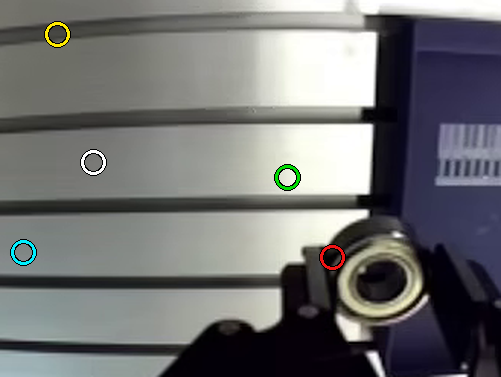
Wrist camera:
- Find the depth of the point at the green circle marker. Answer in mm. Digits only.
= 321
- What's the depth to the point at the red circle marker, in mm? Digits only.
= 172
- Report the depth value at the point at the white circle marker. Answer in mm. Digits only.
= 318
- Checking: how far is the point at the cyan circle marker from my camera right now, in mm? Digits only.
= 338
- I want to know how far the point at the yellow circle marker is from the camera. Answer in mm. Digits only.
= 298
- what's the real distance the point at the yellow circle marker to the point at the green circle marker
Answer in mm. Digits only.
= 149
